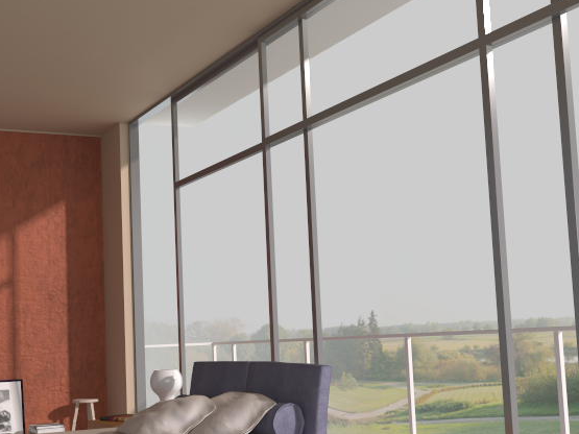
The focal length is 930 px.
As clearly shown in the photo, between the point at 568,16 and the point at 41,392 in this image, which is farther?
the point at 568,16

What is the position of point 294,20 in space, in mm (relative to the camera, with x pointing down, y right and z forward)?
(-1243, 32, 5897)

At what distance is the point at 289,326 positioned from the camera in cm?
2518

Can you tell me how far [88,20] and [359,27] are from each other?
5.94ft

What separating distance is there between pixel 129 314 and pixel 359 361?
1693cm

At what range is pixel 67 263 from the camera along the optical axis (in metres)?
8.76

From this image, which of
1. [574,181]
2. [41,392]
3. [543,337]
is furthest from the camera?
[543,337]

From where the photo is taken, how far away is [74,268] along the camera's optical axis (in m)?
8.79

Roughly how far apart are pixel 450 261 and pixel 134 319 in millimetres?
17166

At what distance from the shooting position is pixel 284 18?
5.99 metres

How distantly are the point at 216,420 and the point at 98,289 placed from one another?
4.37 metres

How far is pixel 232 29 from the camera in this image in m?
6.23

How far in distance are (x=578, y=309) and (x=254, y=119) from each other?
2263 centimetres

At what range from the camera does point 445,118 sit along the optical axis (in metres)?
25.1

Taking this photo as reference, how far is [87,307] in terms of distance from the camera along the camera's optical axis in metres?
8.79

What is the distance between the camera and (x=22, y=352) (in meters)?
8.44

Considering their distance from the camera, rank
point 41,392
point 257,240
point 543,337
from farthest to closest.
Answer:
point 257,240 > point 543,337 > point 41,392

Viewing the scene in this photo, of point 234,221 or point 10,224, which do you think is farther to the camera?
point 234,221

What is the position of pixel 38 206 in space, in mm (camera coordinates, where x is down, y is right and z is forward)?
(-103, -2381, 8703)

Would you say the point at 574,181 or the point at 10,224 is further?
the point at 10,224

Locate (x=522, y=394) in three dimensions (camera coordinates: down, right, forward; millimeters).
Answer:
(4577, 5977, 23840)

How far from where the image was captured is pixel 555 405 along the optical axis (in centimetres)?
2365

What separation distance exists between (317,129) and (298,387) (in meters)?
21.2
